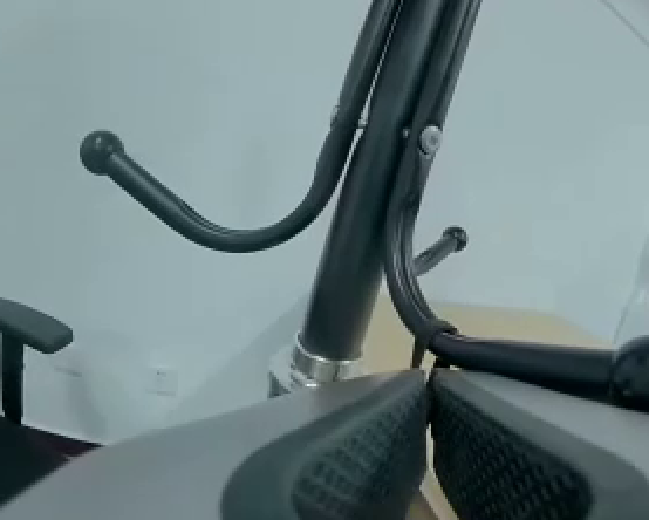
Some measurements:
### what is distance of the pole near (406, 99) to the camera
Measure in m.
0.14 m

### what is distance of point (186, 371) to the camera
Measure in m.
1.15 m

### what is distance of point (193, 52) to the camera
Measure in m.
0.85 m

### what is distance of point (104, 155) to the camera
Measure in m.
0.17 m

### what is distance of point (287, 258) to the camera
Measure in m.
1.08 m

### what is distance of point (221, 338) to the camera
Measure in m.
1.13 m

